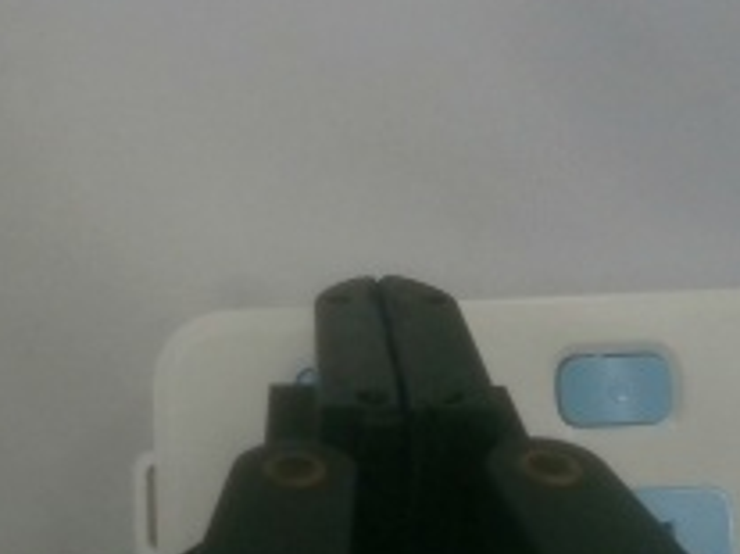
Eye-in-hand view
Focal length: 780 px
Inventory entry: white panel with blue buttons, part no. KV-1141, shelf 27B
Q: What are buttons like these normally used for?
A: They are pressed to operate a device.
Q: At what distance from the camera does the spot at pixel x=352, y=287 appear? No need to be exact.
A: 5 inches.
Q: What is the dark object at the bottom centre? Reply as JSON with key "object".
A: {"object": "gripper"}
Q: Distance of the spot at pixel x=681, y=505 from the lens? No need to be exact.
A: 5 inches.
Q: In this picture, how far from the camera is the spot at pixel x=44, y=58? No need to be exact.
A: 6 inches.
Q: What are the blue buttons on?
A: a white object with rounded corners
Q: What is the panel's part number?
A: The panel's part number is KV-1141.
